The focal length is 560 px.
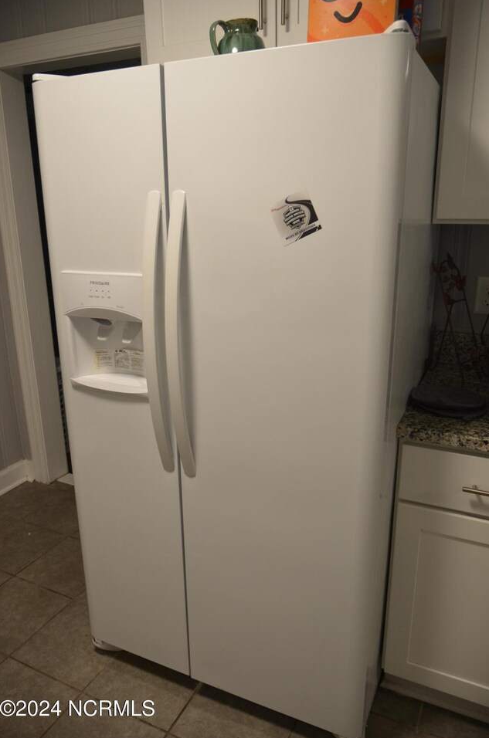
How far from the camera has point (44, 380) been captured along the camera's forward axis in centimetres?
289

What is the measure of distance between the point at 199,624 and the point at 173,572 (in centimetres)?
18

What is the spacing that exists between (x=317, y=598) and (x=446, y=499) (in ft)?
1.41

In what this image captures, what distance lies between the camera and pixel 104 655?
194cm

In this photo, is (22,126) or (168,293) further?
(22,126)

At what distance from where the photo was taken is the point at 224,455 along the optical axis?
1.44m

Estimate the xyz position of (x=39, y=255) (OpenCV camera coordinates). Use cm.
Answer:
(-102, -56, 276)

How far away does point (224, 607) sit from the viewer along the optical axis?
62.7 inches

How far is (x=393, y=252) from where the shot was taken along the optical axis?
3.82 feet

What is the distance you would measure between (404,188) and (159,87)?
59 cm

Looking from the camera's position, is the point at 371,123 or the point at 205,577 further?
the point at 205,577

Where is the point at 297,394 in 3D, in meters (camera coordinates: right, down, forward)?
(0.12, 0.06, 1.31)

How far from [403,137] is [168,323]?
66 cm

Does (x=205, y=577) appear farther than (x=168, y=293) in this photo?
Yes

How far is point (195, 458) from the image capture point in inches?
58.6

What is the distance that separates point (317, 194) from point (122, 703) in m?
1.62

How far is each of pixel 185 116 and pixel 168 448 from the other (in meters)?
0.82

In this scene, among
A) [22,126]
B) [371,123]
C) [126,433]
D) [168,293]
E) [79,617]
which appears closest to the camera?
[371,123]

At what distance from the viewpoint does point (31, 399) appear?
289 cm

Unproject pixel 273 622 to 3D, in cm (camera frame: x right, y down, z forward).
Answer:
(8, 70, 153)

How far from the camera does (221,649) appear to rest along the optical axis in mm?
1642

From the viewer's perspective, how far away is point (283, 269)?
1247 mm

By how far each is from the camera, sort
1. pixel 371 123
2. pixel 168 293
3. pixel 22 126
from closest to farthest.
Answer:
pixel 371 123 → pixel 168 293 → pixel 22 126
